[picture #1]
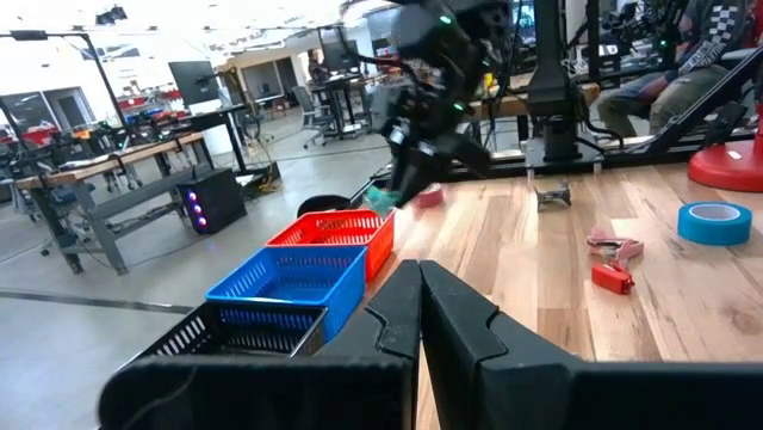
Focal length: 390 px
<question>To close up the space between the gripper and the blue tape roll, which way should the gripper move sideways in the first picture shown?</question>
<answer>right</answer>
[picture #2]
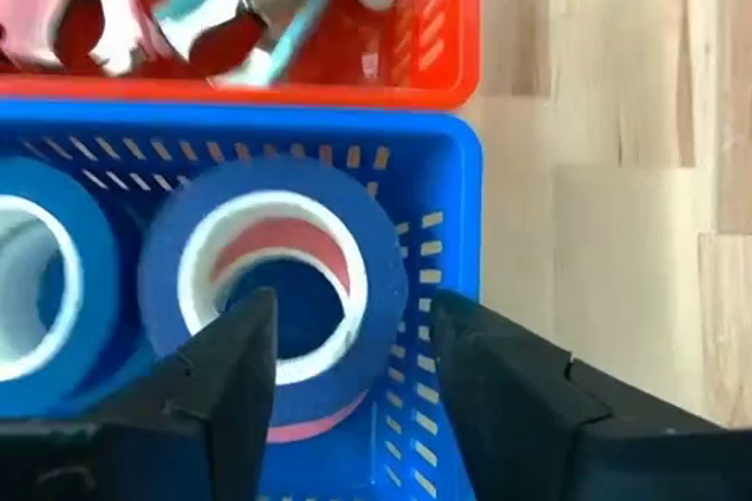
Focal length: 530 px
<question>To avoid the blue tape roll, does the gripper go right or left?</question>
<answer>right</answer>
